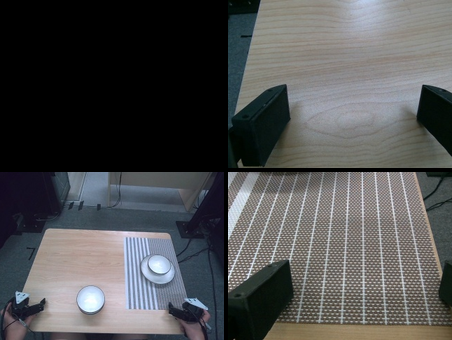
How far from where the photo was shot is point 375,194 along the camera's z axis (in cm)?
13.4

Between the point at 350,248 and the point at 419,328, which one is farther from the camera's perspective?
the point at 350,248

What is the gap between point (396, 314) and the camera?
88 mm

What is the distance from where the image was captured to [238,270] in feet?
0.36

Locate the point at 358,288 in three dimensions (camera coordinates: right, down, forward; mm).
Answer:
(12, 21, 97)

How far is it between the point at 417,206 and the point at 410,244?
0.04 meters

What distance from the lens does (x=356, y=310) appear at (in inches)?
3.57

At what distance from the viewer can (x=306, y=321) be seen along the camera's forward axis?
9.0cm

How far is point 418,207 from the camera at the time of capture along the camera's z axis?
0.407 ft

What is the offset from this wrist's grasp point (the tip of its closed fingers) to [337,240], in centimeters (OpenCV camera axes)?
(-2.1, -1.8, 0.4)

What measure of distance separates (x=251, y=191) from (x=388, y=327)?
160 mm

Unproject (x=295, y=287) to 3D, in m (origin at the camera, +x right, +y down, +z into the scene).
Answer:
(-0.028, 0.020, 0.101)

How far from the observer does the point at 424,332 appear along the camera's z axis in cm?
8.2

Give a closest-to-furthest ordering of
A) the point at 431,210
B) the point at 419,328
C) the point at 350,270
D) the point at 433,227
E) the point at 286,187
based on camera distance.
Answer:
the point at 419,328
the point at 350,270
the point at 286,187
the point at 433,227
the point at 431,210

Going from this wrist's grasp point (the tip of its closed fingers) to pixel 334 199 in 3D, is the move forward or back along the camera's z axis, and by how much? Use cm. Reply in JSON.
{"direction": "forward", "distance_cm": 2.3}

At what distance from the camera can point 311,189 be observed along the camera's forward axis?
0.467 feet

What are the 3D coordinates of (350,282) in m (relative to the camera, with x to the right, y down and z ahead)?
(0.007, 0.017, 0.099)

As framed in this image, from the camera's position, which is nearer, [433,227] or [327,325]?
[327,325]

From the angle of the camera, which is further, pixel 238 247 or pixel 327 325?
pixel 238 247

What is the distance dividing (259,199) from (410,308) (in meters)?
0.15

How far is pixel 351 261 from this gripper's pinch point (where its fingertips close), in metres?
0.01

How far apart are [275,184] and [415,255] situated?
14.0cm

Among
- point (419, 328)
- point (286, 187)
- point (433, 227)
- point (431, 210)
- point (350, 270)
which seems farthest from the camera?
point (431, 210)

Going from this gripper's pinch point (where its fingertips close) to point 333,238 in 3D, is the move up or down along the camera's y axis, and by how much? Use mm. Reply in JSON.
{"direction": "up", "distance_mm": 20}

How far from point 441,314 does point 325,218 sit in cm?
10.6

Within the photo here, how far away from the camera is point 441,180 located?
1084 mm

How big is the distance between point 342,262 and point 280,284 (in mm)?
44
